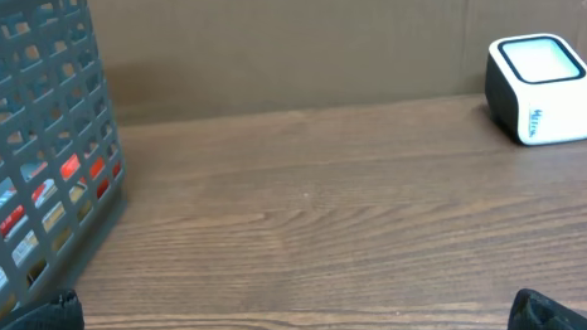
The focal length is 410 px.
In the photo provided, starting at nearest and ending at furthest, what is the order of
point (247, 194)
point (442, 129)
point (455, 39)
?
point (247, 194)
point (442, 129)
point (455, 39)

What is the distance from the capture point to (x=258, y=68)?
613 millimetres

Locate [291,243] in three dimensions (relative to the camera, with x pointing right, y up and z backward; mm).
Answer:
(-2, -70, -366)

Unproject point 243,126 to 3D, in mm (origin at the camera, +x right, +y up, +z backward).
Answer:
(-73, 56, -599)

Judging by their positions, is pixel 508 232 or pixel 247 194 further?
pixel 247 194

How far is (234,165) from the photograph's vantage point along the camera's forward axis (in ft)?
1.642

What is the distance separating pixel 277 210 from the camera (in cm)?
41.0

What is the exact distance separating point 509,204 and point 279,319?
23.2cm

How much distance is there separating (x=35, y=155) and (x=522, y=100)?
0.460 metres

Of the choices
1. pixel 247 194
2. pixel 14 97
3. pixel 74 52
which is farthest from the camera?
pixel 247 194

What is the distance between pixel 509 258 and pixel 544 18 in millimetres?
383

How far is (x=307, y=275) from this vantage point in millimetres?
330

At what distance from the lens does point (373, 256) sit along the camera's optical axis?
1.112 feet

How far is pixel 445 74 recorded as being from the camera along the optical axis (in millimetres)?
590

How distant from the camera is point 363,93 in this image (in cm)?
61.8

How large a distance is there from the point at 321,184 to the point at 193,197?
143 mm

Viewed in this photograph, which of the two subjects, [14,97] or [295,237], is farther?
[295,237]

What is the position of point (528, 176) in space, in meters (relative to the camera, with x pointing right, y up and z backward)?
(0.231, -0.012, -0.403)

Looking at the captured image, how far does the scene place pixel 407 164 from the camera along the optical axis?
452 millimetres

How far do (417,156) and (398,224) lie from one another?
0.122m

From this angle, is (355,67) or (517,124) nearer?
(517,124)

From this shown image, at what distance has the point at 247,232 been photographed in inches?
15.27

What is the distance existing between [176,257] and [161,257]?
0.049 ft
